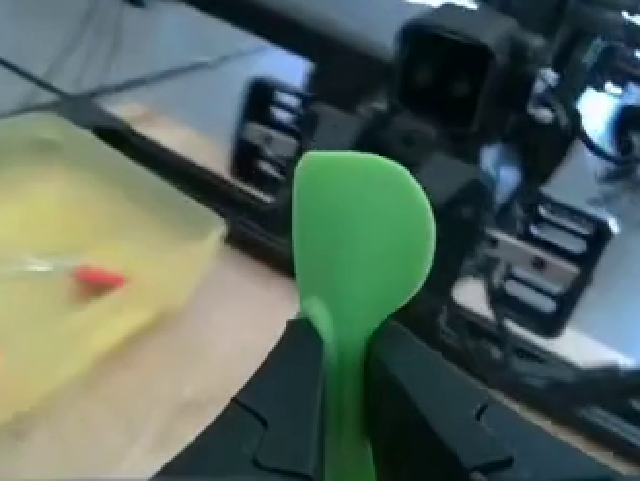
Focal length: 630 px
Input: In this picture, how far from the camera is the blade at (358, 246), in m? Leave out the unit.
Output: 0.10
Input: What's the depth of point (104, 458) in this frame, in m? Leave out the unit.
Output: 0.33
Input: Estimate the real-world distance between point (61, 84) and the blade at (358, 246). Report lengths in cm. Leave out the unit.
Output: 285
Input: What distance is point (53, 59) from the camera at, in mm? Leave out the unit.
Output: 2824
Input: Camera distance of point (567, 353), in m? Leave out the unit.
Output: 0.60
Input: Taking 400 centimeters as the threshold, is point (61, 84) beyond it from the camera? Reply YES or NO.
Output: NO.
